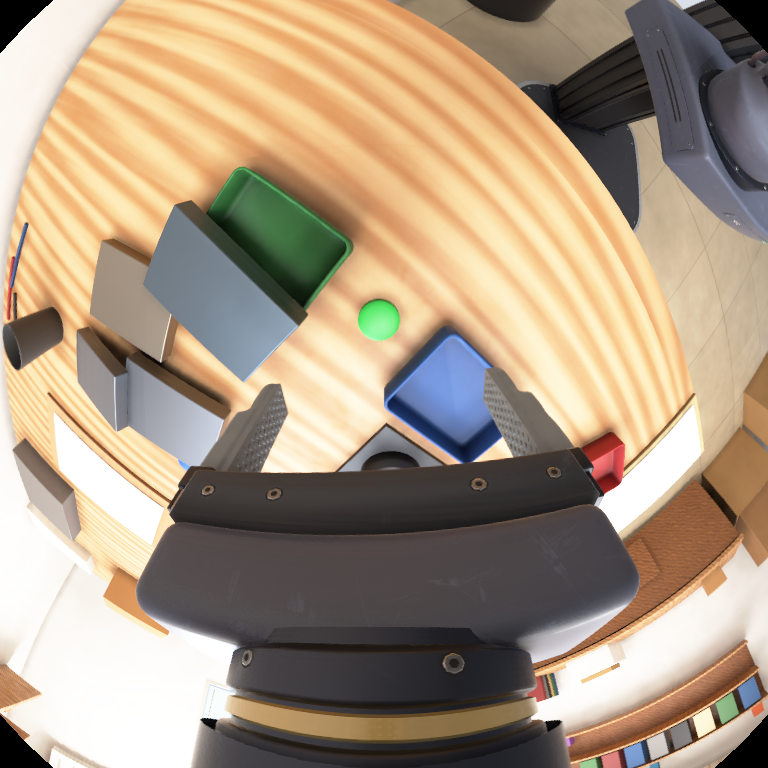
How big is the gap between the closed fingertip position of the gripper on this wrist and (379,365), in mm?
151

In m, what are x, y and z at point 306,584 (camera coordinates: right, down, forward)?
(-0.014, 0.037, 0.047)

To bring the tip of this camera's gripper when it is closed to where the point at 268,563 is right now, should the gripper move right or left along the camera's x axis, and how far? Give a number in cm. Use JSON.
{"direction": "left", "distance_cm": 2.3}

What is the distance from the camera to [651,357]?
30.6 centimetres

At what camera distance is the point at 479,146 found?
0.212 metres

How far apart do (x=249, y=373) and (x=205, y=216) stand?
0.486 ft

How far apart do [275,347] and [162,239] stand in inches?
5.65

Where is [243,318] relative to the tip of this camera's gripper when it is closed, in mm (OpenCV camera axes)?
(-115, -58, 66)

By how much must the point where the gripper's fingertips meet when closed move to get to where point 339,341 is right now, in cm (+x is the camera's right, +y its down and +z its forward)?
(-4.4, -4.7, 13.7)

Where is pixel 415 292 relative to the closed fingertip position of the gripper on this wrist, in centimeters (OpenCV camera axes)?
(3.0, -9.1, 11.5)

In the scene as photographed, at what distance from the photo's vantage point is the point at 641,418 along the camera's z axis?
351mm

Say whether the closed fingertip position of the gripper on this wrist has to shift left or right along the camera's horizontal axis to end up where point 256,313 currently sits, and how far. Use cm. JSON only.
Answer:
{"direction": "left", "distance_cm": 10.1}

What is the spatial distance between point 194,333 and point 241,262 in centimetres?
9.4

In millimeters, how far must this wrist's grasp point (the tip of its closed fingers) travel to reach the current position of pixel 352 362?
153

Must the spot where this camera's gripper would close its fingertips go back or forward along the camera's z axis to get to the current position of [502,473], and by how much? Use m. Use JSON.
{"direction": "back", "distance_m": 0.094}

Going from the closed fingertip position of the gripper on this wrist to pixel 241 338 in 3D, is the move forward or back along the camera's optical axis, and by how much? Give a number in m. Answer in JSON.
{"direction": "forward", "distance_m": 0.079}

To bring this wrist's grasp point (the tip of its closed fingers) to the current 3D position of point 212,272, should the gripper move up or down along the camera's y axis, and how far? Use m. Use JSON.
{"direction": "up", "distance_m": 0.093}

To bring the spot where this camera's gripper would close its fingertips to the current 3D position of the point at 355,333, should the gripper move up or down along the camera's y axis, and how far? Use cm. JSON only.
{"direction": "up", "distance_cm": 5.4}

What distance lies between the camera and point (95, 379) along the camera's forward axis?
0.885ft

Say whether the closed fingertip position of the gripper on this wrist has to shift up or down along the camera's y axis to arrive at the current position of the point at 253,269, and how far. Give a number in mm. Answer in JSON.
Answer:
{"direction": "up", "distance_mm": 94}
